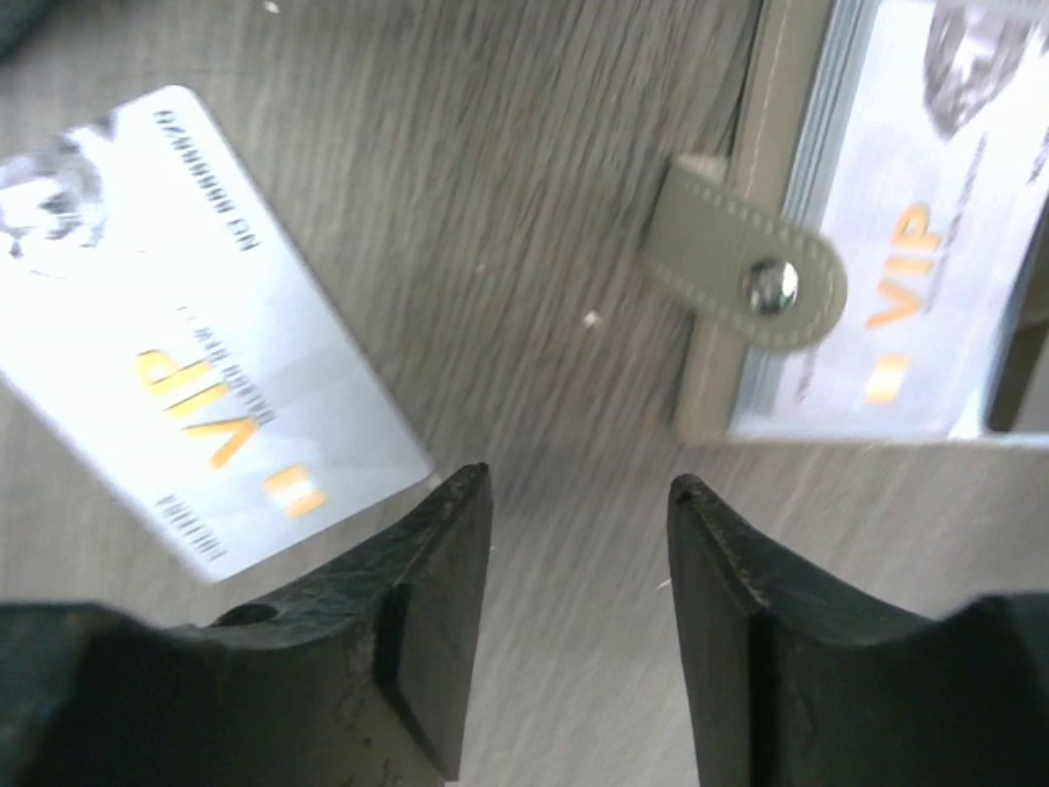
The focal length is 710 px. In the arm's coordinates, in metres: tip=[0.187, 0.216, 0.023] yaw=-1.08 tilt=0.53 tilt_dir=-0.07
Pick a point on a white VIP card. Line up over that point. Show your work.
White VIP card: at (105, 263)
Where the gripper would land: (558, 455)
Gap right in the picture ≈ -0.079 m
Gap up in the picture ≈ 0.050 m
Picture right, in the arm's axes = (cos(yaw), sin(yaw)) = (cos(-1.08), sin(-1.08)) = (0.471, -0.882)
Picture up, in the arm's axes = (-sin(yaw), cos(yaw)) = (0.882, 0.471)
Move = gap right × picture right + gap up × picture up = -0.079 × (0.471, -0.882) + 0.050 × (0.882, 0.471) = (0.007, 0.093) m
Target = tip + move = (0.187, 0.216) + (0.007, 0.093) = (0.194, 0.309) m
Distance to move = √(0.007² + 0.093²) = 0.093 m
Lined up already (within 0.02 m)? 0.093 ≥ 0.02, so no
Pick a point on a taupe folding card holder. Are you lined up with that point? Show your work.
Taupe folding card holder: at (974, 253)
Where the gripper would land: (558, 455)
Gap right in the picture ≈ 0.092 m
Gap up in the picture ≈ 0.044 m
Picture right, in the arm's axes = (cos(yaw), sin(yaw)) = (cos(-1.08), sin(-1.08)) = (0.471, -0.882)
Picture up, in the arm's axes = (-sin(yaw), cos(yaw)) = (0.882, 0.471)
Move = gap right × picture right + gap up × picture up = 0.092 × (0.471, -0.882) + 0.044 × (0.882, 0.471) = (0.082, -0.060) m
Target = tip + move = (0.187, 0.216) + (0.082, -0.060) = (0.269, 0.156) m
Distance to move = √(0.082² + (-0.060)²) = 0.102 m
Lined up (within 0.02 m)? 0.102 ≥ 0.02, so no
